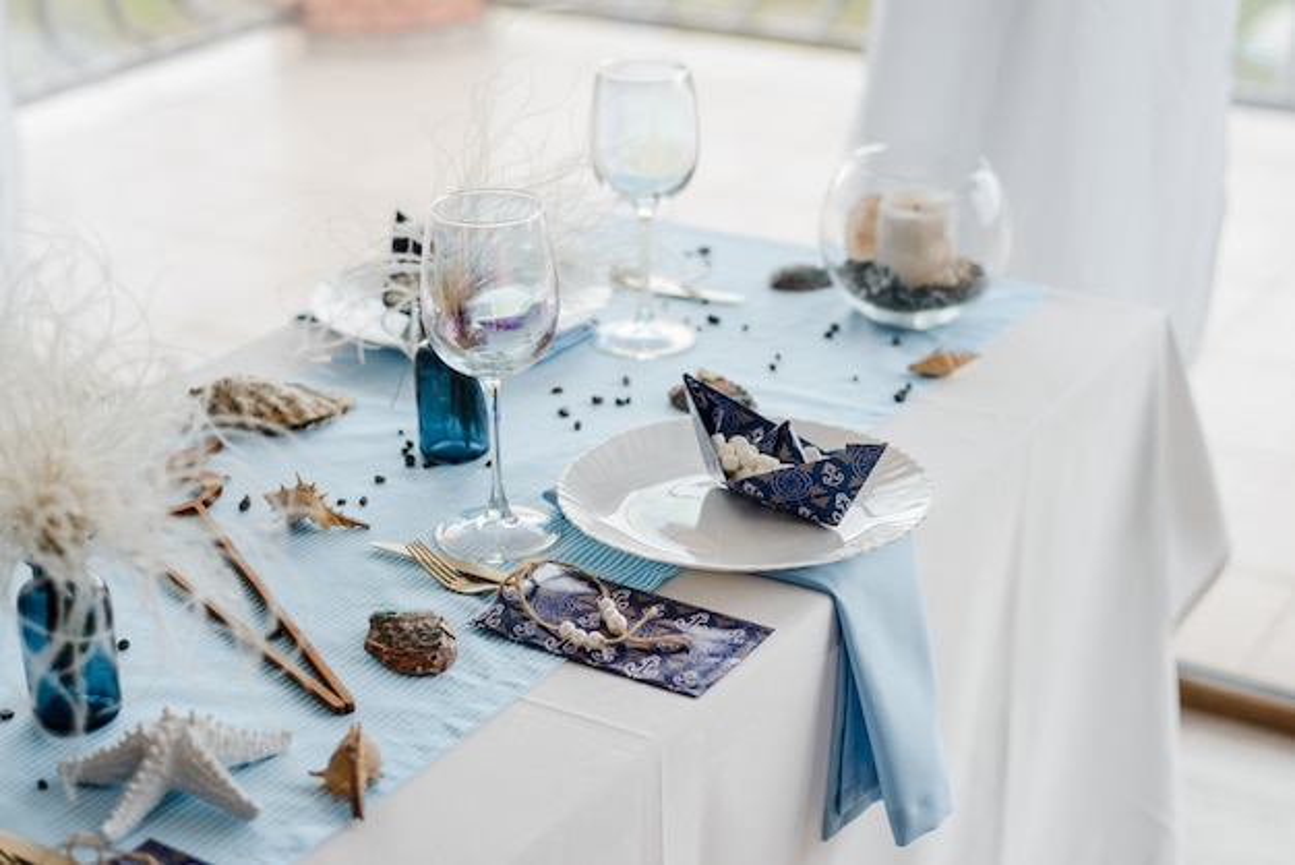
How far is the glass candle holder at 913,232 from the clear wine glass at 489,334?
roughly 0.5 m
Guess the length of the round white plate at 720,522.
roughly 0.2 m
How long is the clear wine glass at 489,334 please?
roughly 0.2 m
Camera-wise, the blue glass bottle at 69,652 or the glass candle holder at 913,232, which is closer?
the blue glass bottle
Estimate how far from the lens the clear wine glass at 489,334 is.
roughly 1.6 m
